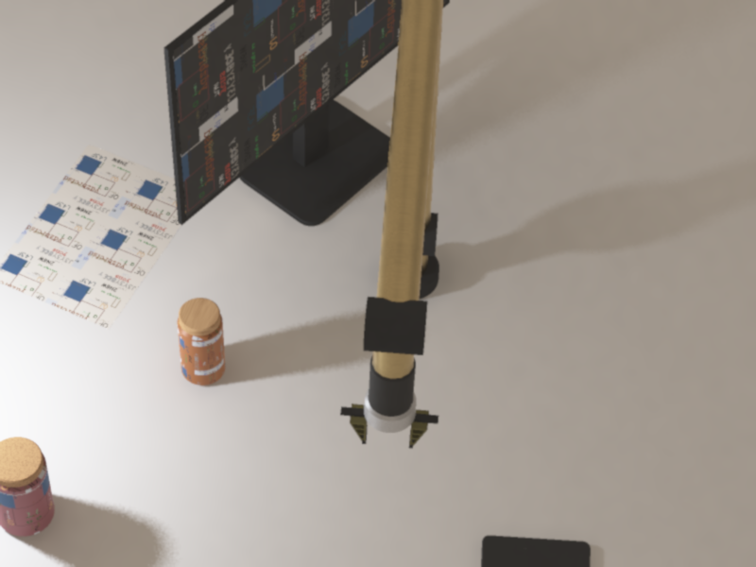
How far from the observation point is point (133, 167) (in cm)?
358.6

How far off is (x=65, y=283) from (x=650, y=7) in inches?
43.18

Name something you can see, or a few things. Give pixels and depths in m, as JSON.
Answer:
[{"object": "jar", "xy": [201, 341], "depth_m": 3.246}]

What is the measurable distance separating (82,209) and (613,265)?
82.0 centimetres

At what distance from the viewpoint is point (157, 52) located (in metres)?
3.734

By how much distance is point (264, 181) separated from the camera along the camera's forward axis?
3.561 metres

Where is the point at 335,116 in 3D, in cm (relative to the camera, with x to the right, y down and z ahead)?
(-6.7, -26.5, 364.4)

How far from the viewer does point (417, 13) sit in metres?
2.827

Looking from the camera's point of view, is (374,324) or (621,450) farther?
(621,450)

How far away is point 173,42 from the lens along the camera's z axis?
3.061 meters

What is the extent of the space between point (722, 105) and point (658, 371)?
0.543 meters

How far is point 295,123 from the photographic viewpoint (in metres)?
3.451

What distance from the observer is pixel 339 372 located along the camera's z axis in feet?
11.018

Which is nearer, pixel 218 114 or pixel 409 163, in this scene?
pixel 409 163

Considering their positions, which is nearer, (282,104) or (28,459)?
(28,459)

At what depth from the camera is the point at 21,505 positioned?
3.110m

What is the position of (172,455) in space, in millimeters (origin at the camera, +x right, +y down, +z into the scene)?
(-293, 245, 3267)

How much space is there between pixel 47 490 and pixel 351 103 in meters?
0.887
